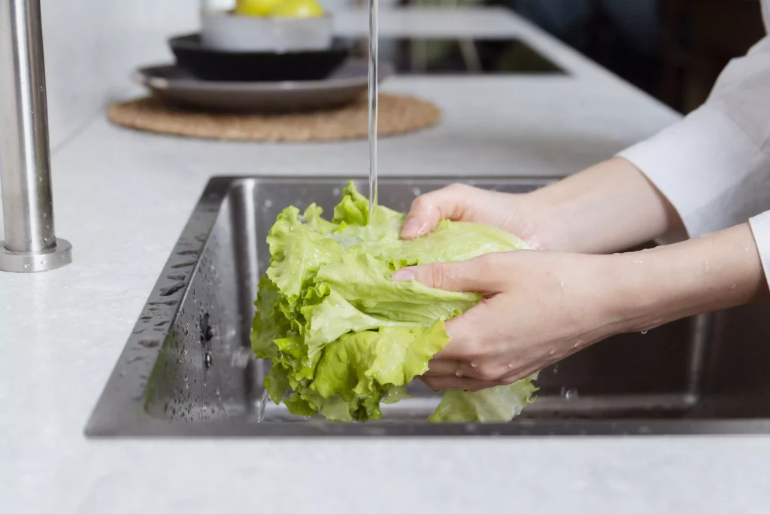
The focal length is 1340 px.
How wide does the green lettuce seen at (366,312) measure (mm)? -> 219mm
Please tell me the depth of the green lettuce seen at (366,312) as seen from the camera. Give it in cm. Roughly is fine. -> 101cm
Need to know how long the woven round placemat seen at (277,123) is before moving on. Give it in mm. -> 381mm
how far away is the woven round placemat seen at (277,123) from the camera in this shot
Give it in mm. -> 1543mm
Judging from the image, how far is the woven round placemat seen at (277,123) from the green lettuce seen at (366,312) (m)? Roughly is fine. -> 0.58m
